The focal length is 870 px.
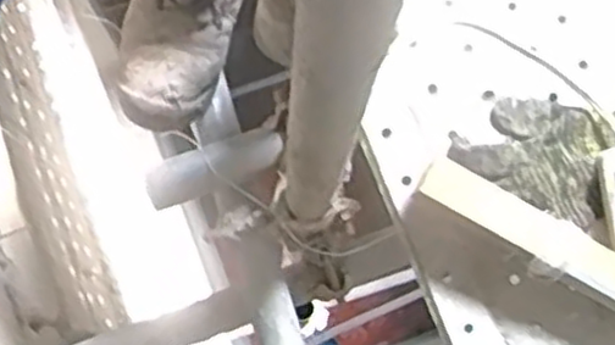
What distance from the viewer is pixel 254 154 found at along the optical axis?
87.4 cm

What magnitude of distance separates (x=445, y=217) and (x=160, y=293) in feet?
3.677

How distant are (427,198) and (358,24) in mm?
460

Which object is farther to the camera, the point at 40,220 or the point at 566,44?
the point at 40,220

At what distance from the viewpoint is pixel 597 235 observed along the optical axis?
796 mm

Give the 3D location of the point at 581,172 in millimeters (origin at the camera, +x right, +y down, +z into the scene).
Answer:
(258, 0, 814)

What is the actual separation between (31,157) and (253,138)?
877 mm

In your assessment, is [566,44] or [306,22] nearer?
[306,22]

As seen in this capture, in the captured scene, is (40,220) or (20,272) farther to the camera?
(40,220)

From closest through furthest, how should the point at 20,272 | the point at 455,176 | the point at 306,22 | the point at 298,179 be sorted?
the point at 306,22 → the point at 298,179 → the point at 455,176 → the point at 20,272

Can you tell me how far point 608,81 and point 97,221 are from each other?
120.0cm

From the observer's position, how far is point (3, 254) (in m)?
1.213

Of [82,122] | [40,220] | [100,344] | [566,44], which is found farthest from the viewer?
[82,122]

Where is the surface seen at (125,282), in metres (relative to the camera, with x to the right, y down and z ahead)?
(-0.377, 0.227, 1.804)

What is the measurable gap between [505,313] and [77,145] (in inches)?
48.56

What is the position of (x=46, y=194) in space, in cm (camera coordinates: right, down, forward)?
(-48.4, 4.1, 162.5)

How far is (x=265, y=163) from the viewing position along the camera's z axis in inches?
34.55

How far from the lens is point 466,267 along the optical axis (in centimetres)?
80.6

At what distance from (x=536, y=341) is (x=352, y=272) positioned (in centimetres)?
23.0

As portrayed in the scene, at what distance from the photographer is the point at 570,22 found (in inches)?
33.86

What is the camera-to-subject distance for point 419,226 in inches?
31.82

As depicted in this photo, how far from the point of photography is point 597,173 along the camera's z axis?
809 millimetres

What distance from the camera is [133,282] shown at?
181.0 centimetres
